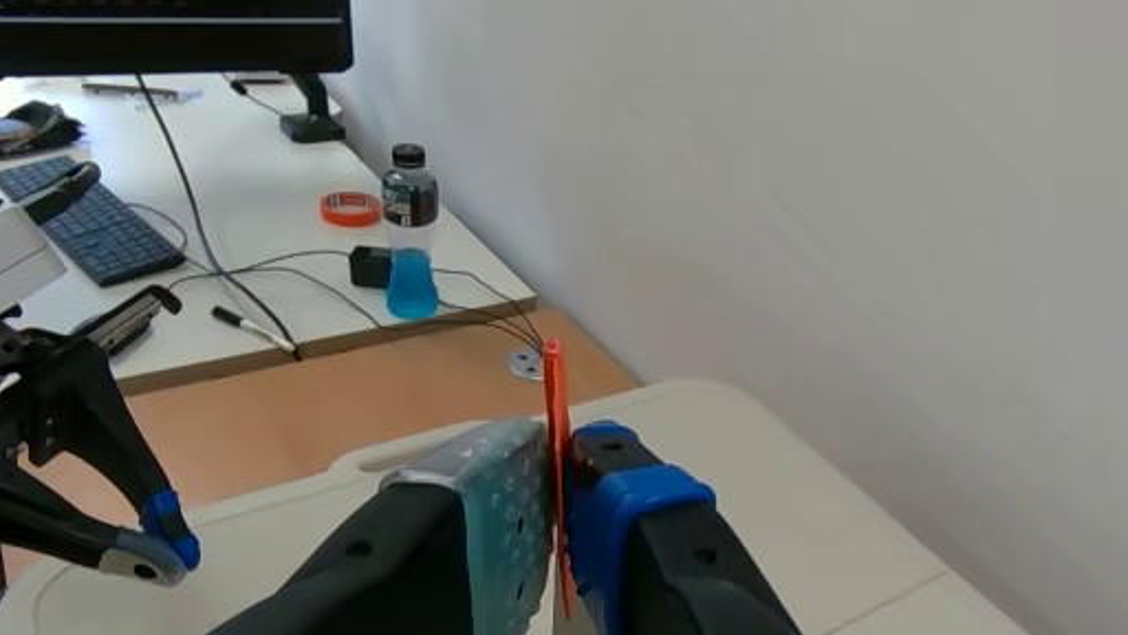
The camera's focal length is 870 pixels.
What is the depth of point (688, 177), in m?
0.938
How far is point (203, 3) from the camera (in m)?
1.254
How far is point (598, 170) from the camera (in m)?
1.076
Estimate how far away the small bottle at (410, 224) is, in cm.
114.0
